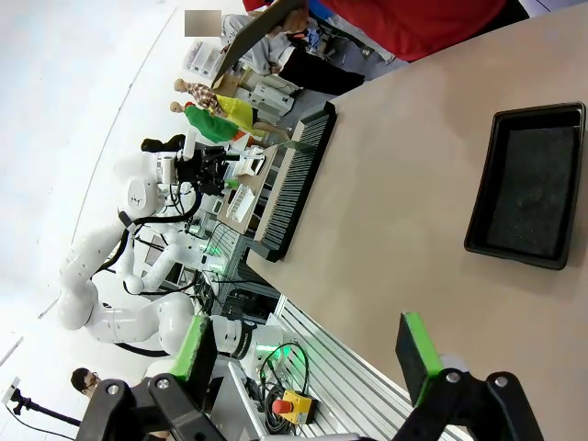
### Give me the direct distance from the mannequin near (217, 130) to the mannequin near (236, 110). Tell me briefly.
Best guess: 68.8 centimetres.

